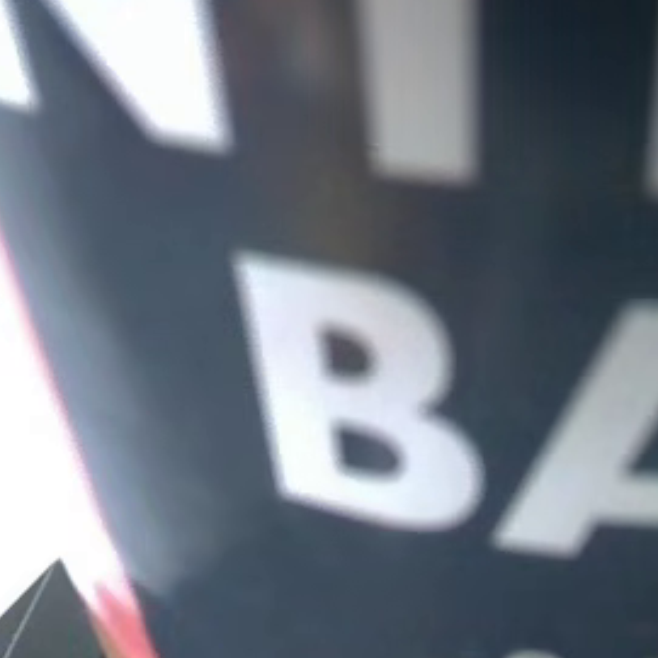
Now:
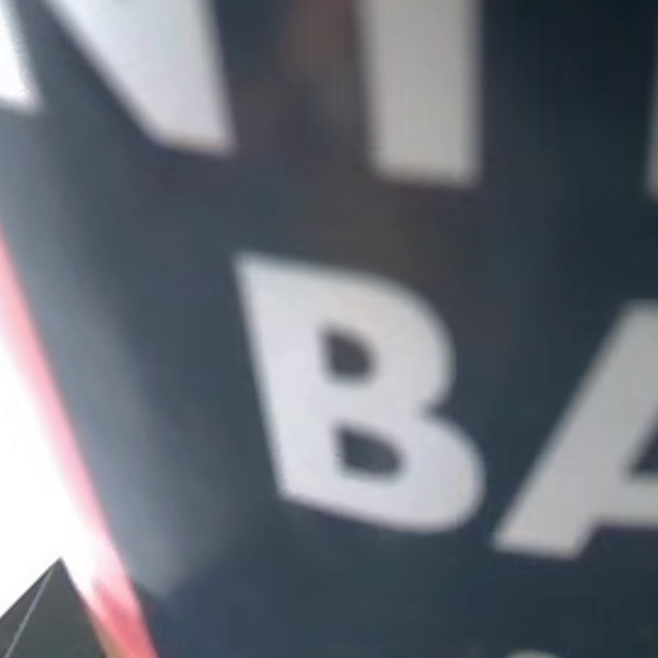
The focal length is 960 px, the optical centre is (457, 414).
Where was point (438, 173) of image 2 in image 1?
moved
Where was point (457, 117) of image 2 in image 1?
moved
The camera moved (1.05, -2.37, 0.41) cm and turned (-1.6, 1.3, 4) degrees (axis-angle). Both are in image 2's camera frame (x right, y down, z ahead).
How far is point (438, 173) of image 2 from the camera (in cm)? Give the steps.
Match in image 1: it moved, so can't triangulate
Depth ≈ 3.5 cm
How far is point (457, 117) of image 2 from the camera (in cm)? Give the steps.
Match in image 1: it moved, so can't triangulate
Depth ≈ 3.4 cm
